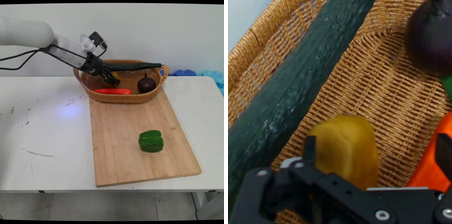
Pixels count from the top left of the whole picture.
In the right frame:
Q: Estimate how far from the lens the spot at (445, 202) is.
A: 10 cm, roughly.
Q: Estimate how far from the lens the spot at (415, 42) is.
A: 29 cm, roughly.
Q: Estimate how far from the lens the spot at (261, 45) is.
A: 30 cm, roughly.
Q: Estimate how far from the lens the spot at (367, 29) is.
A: 34 cm, roughly.
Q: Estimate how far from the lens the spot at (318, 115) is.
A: 29 cm, roughly.
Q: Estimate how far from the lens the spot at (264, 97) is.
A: 20 cm, roughly.
